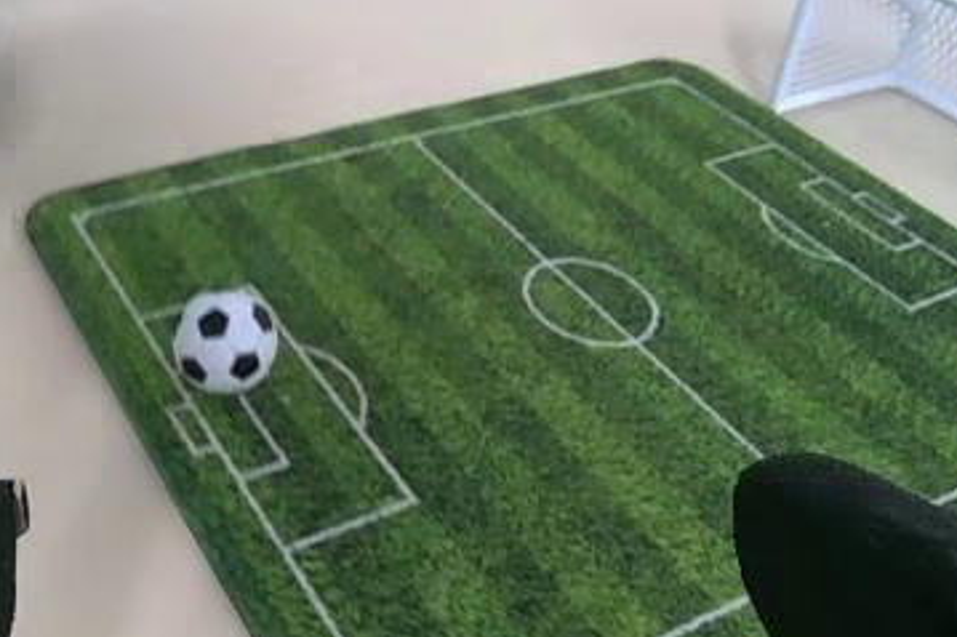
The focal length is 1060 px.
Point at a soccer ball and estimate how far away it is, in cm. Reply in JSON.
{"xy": [225, 342], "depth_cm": 23.0}
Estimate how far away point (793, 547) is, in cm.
9.0
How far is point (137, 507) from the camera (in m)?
0.213
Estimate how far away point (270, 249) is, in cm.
27.8
